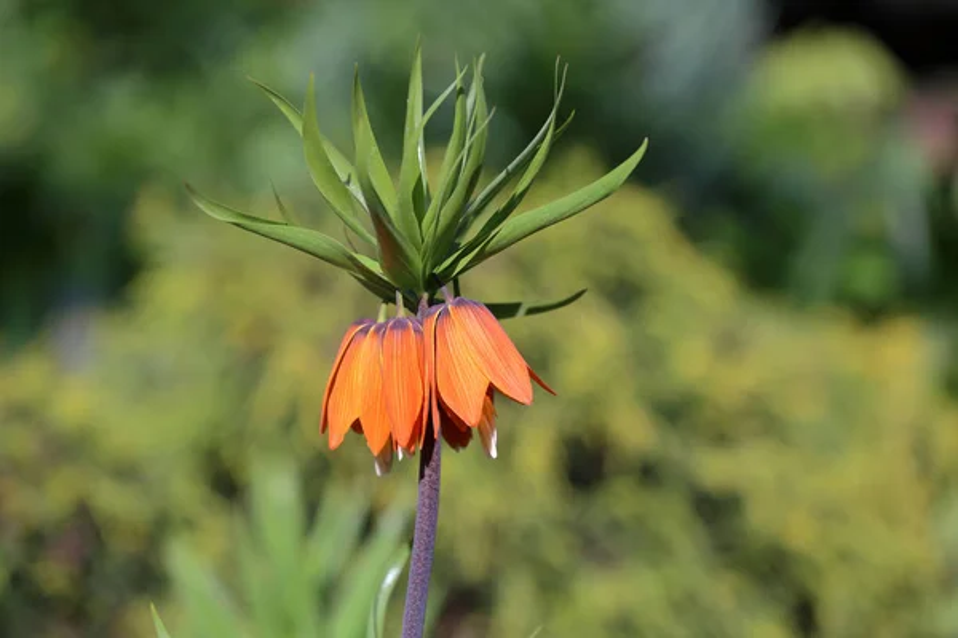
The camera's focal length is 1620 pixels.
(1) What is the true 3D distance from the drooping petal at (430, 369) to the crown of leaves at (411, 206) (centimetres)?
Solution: 6.0
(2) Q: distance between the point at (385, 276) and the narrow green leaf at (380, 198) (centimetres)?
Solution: 3.0
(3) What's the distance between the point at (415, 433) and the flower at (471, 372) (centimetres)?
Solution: 3.0
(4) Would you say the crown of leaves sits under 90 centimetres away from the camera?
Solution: yes
